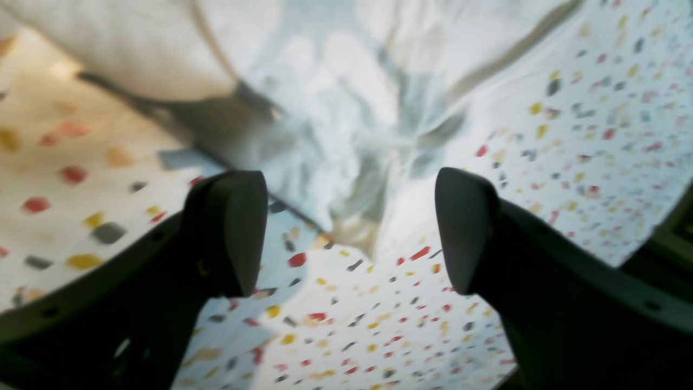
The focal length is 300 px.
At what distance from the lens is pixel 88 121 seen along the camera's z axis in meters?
0.134

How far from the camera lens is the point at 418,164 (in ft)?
0.702

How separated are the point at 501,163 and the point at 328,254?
16.3 cm

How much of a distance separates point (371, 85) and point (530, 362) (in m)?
0.151

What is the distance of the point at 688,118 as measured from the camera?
34.2 cm

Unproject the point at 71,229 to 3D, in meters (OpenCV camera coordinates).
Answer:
(-0.141, 0.017, 0.150)

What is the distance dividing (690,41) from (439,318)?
1.215 ft

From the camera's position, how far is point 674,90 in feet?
1.001

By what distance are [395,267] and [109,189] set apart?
207 mm

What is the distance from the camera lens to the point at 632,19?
23.9 centimetres

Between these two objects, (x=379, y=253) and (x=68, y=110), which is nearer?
(x=68, y=110)

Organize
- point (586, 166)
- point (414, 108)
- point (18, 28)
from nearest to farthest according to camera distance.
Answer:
point (18, 28) → point (414, 108) → point (586, 166)

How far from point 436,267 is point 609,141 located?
8.74 inches

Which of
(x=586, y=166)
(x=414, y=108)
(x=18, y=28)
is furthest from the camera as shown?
(x=586, y=166)

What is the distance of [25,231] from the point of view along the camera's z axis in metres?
0.142

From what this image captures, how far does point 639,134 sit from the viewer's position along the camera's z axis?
31.6cm

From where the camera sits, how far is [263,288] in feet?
0.710

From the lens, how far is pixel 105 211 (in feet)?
0.501

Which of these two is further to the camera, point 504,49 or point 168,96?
point 504,49

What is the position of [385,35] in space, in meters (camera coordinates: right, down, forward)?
(0.021, -0.090, 0.166)

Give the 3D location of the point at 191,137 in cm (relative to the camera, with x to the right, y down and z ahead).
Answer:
(-8.1, -3.0, 15.3)

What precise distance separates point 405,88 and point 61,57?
167 millimetres
